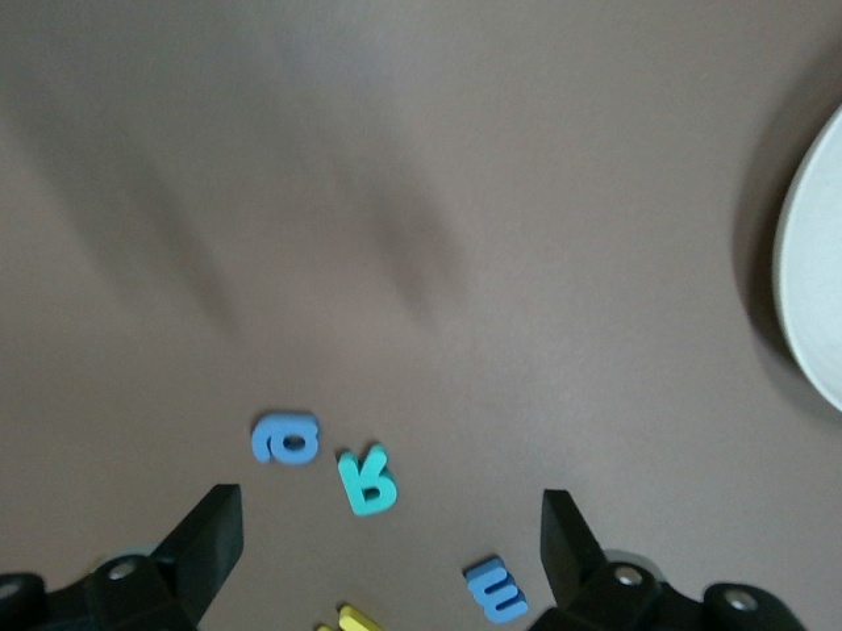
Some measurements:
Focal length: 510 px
Query: Using clock directions with 12 straight ahead, is the cream plate at (x=812, y=304) nearer 9 o'clock or 3 o'clock for someone in front of the camera facing it?
Result: 9 o'clock
Query: Rejecting the object shown higher in the frame, which of the blue m-like letter at (x=496, y=589) or the teal letter at (x=367, y=480) would be chosen?
Result: the blue m-like letter
Query: Someone meant to say 'the right one' of the teal letter at (x=367, y=480) and the blue m-like letter at (x=496, y=589), as the camera sees them, but said 'the left one' by mistake. Which did they intend, the teal letter at (x=367, y=480) or the blue m-like letter at (x=496, y=589)?
Result: the blue m-like letter
Query: To slide the rounded blue lowercase letter at (x=284, y=438) horizontally in the image until it touches the blue m-like letter at (x=496, y=589), which way does the rounded blue lowercase letter at (x=284, y=438) move, left or right?
Result: right
Query: In the camera image, does the rounded blue lowercase letter at (x=284, y=438) fail to be on the gripper's left?
Result: no
Query: With a dark bar growing down from the image's top, would the blue m-like letter at (x=496, y=589) stay uncovered longer than the rounded blue lowercase letter at (x=284, y=438)?
Result: yes
